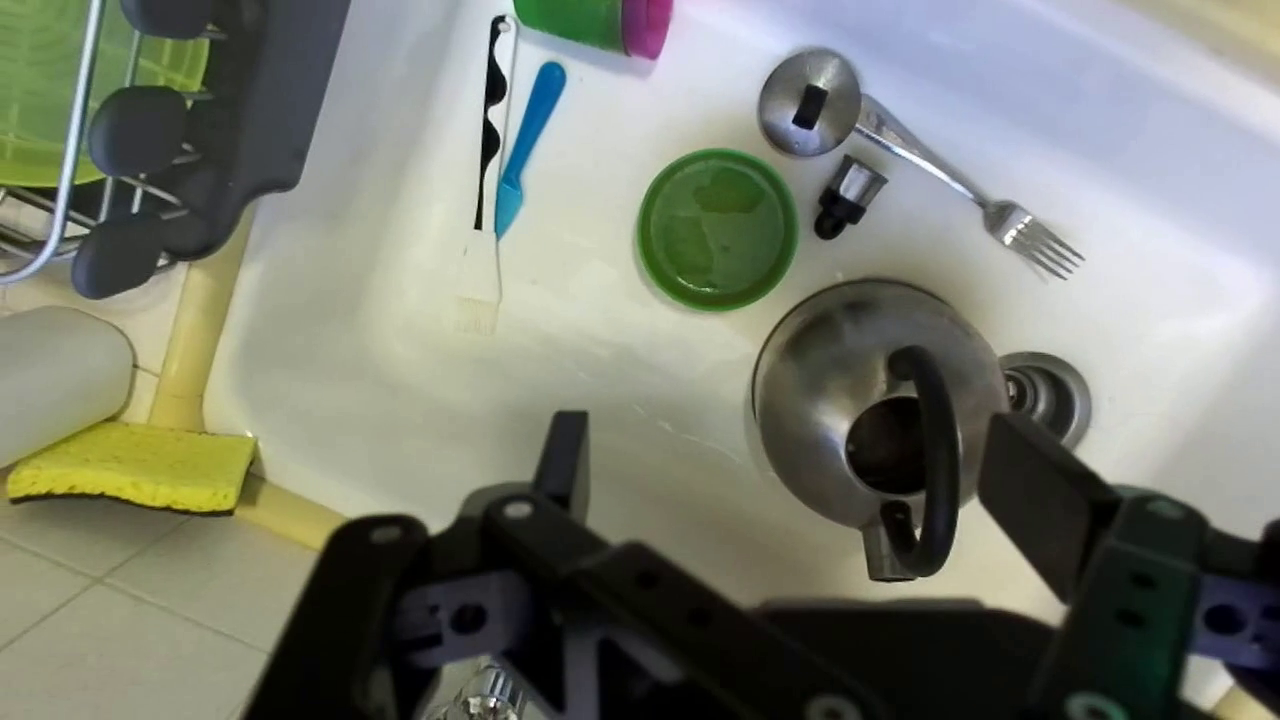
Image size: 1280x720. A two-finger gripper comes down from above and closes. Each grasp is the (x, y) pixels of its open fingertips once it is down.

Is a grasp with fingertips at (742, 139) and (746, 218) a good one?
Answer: Yes

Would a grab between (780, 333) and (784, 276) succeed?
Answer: No

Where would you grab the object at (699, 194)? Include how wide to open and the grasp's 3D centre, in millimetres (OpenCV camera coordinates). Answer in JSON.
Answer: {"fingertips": [[732, 229], [760, 134]], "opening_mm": 76, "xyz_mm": [79, -143, 581]}

